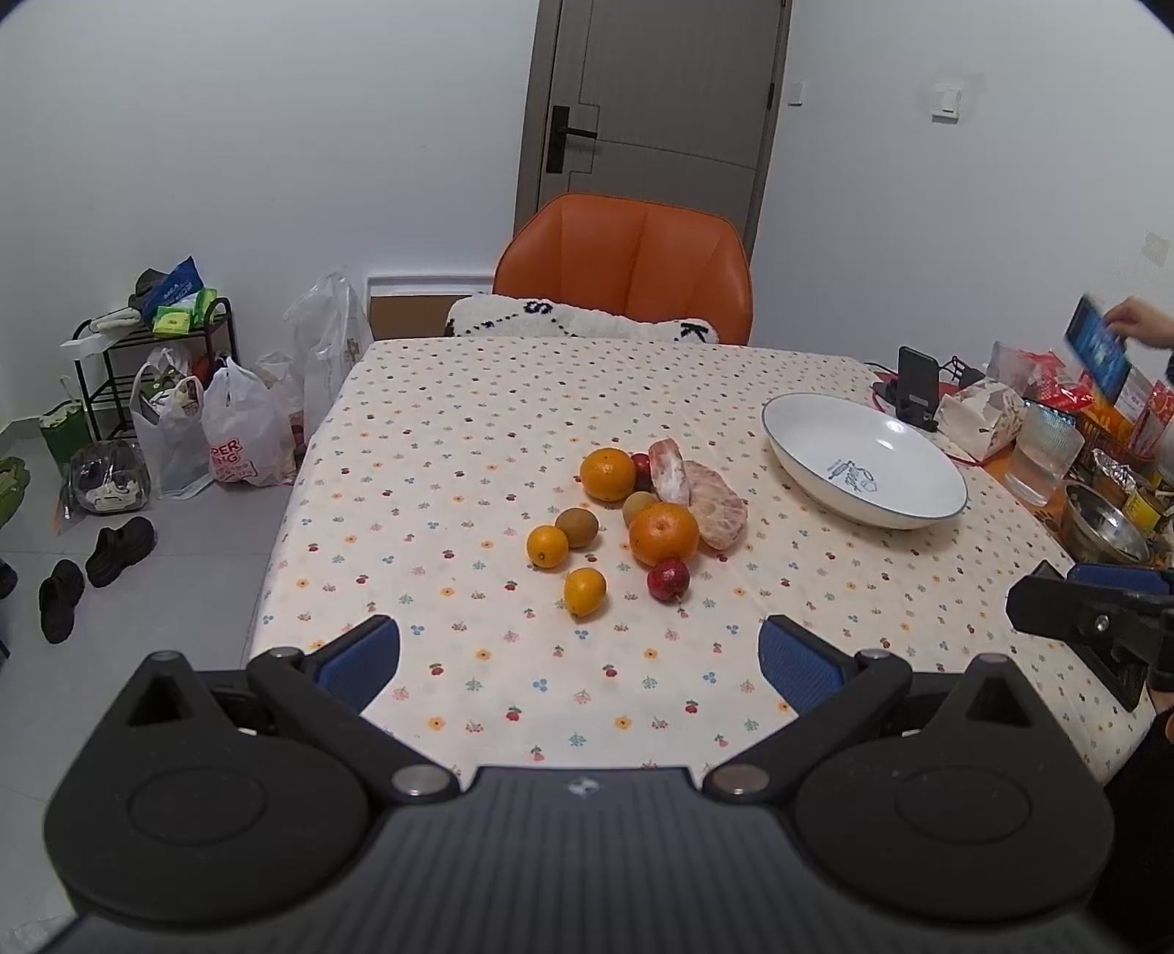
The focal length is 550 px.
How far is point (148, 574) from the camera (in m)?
1.15
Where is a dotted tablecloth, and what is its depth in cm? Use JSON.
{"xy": [456, 412], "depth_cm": 48.9}
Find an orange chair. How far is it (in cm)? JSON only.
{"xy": [624, 272], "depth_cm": 99.7}
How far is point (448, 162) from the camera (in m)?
1.51
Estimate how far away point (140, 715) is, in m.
0.06
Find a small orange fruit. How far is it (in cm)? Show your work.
Pixel: (585, 591)
Edges: (585, 567), (585, 617)
Span in the image = 617 − 567 = 50 px
Real span ≈ 2.8 cm
Depth = focal length × real span / span in the image = 550 × 2.8 / 50 = 30.8 cm
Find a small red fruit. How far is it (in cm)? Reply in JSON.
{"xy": [668, 580], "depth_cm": 31.3}
